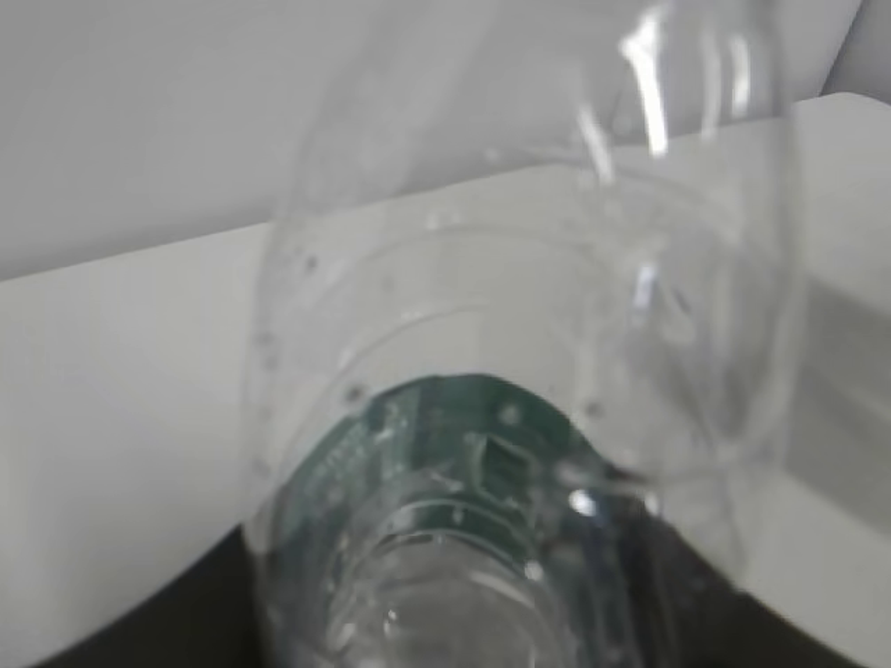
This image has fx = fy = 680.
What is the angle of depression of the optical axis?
36 deg

